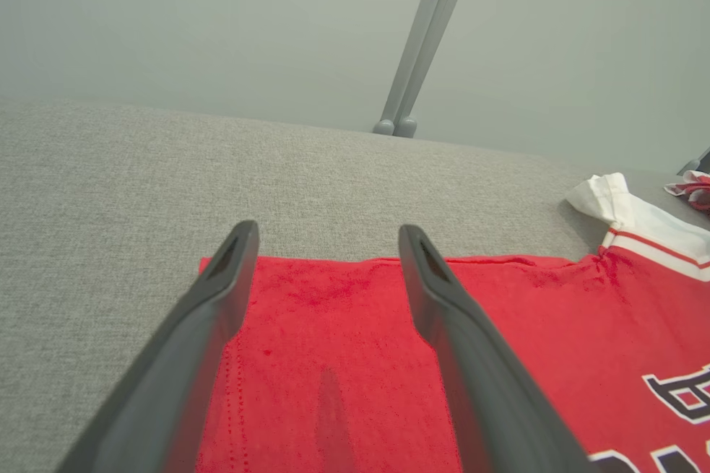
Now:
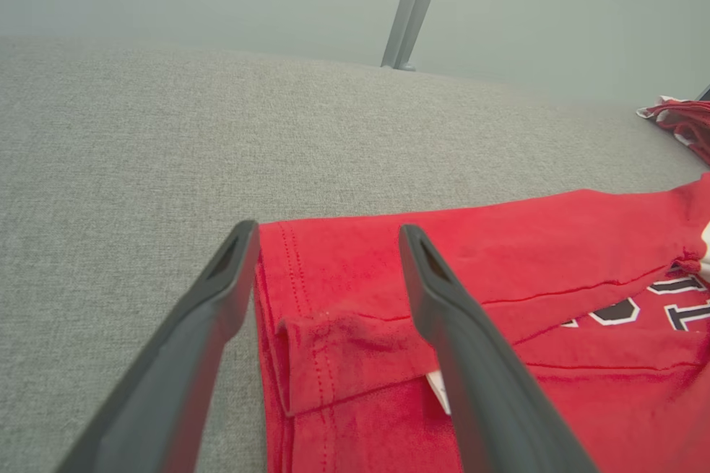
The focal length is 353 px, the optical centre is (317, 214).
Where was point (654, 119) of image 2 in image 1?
[686, 198]
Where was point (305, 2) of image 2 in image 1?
[298, 65]
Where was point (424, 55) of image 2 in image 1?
[423, 116]
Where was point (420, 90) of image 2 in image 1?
[429, 178]
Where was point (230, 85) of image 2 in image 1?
[201, 184]
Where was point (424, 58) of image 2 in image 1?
[423, 119]
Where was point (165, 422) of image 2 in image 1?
on the gripper
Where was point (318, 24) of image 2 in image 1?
[313, 87]
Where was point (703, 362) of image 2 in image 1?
out of view
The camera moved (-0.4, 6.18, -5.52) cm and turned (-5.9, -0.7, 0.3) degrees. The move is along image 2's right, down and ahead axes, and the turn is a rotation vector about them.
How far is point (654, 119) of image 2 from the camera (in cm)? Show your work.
Same point in image 1: (686, 198)
Lens distortion: too large to triangulate
Depth ≈ 43.1 cm
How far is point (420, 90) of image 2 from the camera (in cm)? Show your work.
Same point in image 1: (429, 178)
Lens distortion: small
With the camera's turn undone = (429, 178) rotated by (5.9, 0.7, -0.3) degrees = (435, 140)
Disparity in y = 140 − 90 = 50 px
Pixels from centre = 140 − 214 = -74 px
Depth = (focal length × move down − pixels from centre × move ahead) / disparity = (353 × 6.18 − (-74) × (-5.52)) / 50 = (2181.54 − 408.48) / 50 = 1773.06 / 50 = 35.5 cm
